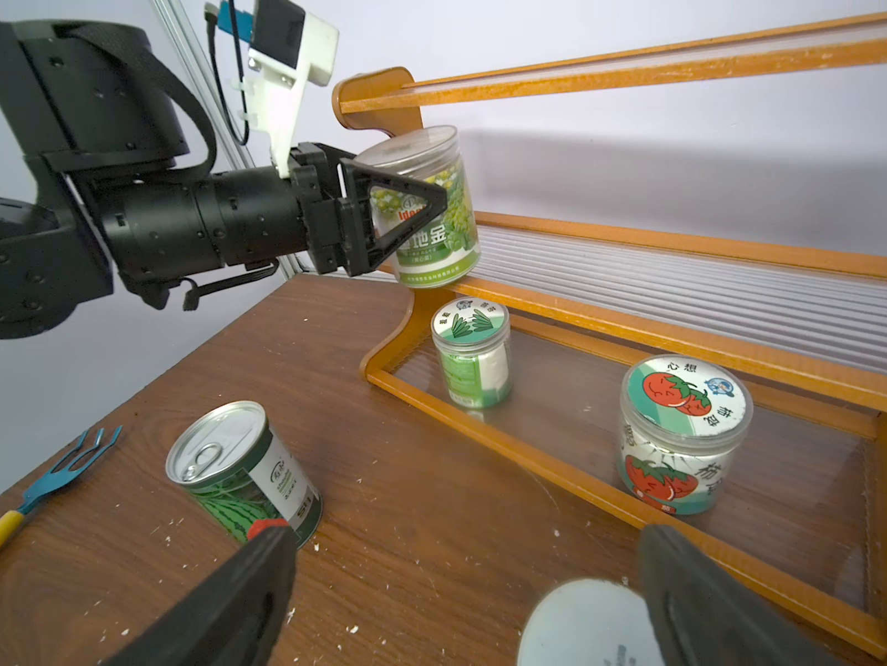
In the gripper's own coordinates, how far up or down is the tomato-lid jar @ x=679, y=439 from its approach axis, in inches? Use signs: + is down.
+3.3
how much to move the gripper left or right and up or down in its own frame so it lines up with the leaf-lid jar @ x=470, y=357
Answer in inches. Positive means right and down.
+0.8, +3.8
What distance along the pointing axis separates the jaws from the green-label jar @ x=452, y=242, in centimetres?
24.2
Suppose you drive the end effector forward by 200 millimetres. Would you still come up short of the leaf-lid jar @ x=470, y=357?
Yes
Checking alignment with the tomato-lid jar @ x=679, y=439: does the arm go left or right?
right
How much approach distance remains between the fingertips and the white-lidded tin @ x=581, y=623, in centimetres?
4.5
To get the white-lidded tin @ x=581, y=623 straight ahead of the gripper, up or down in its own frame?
down
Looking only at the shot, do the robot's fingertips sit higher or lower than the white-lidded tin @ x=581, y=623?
Higher
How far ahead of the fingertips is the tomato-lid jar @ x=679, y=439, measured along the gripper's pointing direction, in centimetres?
13.5
